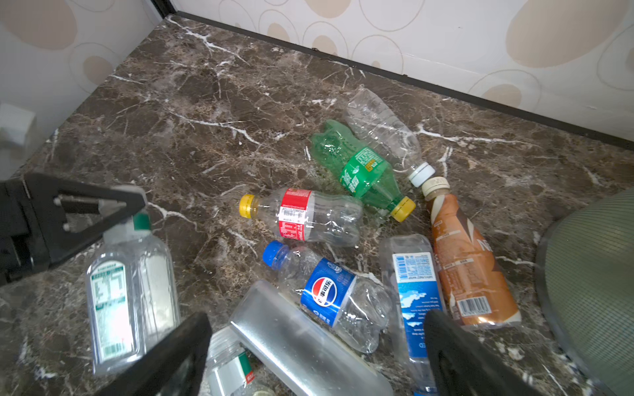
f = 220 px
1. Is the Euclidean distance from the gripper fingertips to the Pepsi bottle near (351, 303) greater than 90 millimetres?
Yes.
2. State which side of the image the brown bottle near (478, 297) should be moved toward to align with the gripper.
Left.
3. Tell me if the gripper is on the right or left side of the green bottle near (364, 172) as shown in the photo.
Left.
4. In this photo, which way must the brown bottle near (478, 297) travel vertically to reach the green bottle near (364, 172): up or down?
Up.
